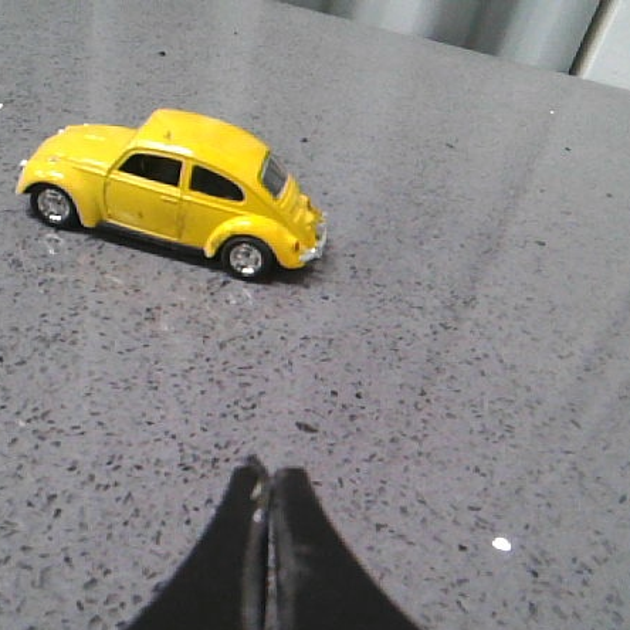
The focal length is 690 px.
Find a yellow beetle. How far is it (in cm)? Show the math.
Pixel: (185, 178)
Endpoints: (40, 146), (323, 224)
Size in pixels = √((323 − 40)² + (224 − 146)²) = 294 px
True size ≈ 10.4 cm
Distance from the camera = focal length × true size ÷ size in pixels = 690 × 10.4 ÷ 294 = 24.4 cm
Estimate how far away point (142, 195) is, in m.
0.236
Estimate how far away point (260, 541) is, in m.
0.086
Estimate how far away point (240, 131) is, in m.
0.250
